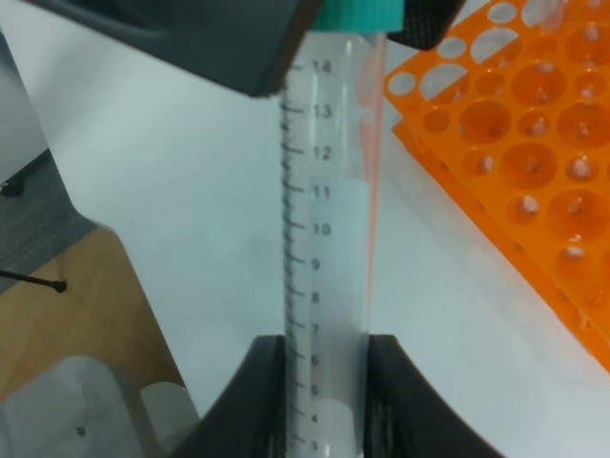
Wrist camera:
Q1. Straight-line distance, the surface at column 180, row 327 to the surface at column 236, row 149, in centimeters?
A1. 14.0 cm

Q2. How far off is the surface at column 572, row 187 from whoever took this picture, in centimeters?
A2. 30.7 cm

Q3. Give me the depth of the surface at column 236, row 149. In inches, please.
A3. 17.5 in

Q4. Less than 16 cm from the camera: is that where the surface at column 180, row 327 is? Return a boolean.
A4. false

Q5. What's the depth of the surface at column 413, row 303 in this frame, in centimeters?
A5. 35.7 cm

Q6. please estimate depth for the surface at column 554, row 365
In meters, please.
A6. 0.319 m

